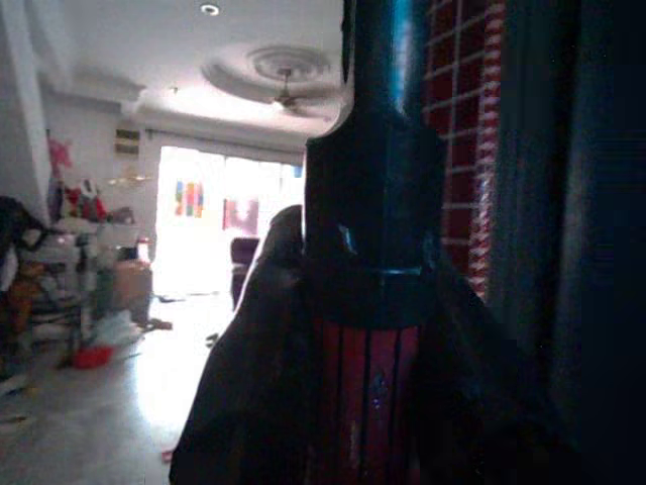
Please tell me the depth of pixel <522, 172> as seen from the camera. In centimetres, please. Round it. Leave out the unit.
55
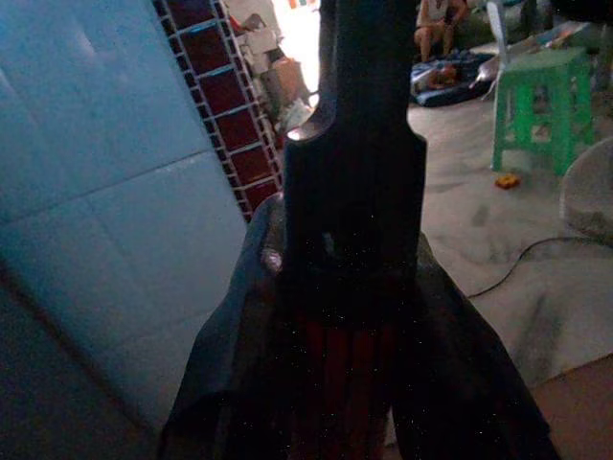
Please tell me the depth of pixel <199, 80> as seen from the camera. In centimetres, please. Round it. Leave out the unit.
45
